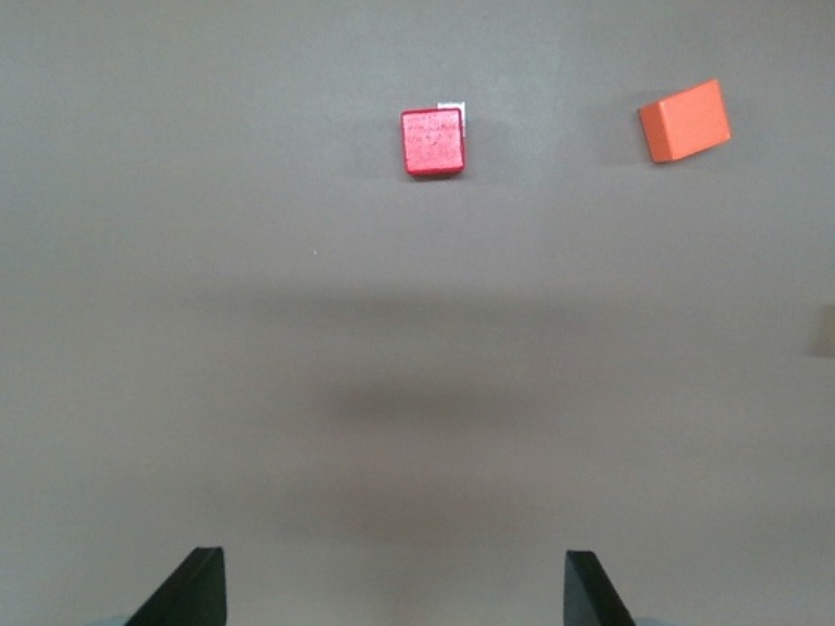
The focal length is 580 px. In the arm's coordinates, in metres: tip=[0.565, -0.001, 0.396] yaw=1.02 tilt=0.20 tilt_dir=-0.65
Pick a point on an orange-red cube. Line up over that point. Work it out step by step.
Orange-red cube: pixel (685, 124)
Spot straight below the gripper: (430, 288)
Error right in the picture: about 0.214 m
Error up in the picture: about 0.143 m
Picture right, in the arm's axes = (cos(yaw), sin(yaw)) = (cos(1.02), sin(1.02)) = (0.523, 0.852)
Picture up, in the arm's axes = (-sin(yaw), cos(yaw)) = (-0.852, 0.523)
Move = error right * picture right + error up * picture up = 0.214 * (0.523, 0.852) + 0.143 * (-0.852, 0.523) = (-0.010, 0.257) m
Target = tip + move = (0.565, -0.001) + (-0.010, 0.257) = (0.555, 0.256) m
Length of the move = sqrt((-0.010)^2 + 0.257^2) = 0.257 m
Already lined up (within 0.02 m)? 0.257 >= 0.02, so no
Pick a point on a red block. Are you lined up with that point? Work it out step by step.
Red block: pixel (433, 139)
Spot straight below the gripper: (430, 288)
Error right in the picture: about 0.007 m
Error up in the picture: about 0.134 m
Picture right, in the arm's axes = (cos(yaw), sin(yaw)) = (cos(1.02), sin(1.02)) = (0.523, 0.852)
Picture up, in the arm's axes = (-sin(yaw), cos(yaw)) = (-0.852, 0.523)
Move = error right * picture right + error up * picture up = 0.007 * (0.523, 0.852) + 0.134 * (-0.852, 0.523) = (-0.111, 0.076) m
Target = tip + move = (0.565, -0.001) + (-0.111, 0.076) = (0.454, 0.075) m
Length of the move = sqrt((-0.111)^2 + 0.076^2) = 0.135 m
Lined up (within 0.02 m)? 0.135 >= 0.02, so no
